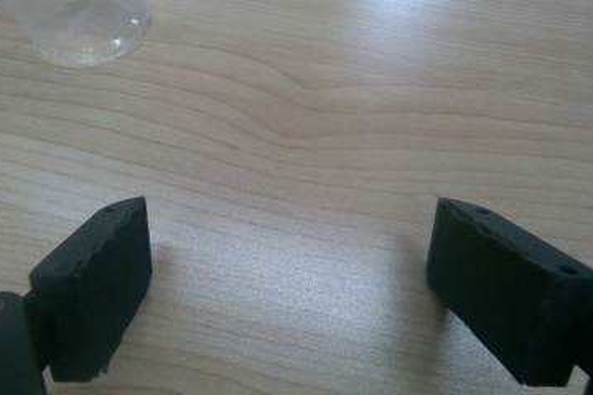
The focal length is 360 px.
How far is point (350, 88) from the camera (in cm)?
13.8
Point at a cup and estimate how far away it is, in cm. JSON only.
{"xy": [84, 32], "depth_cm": 15.3}
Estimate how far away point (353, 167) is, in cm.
12.1
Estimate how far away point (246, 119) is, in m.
0.13
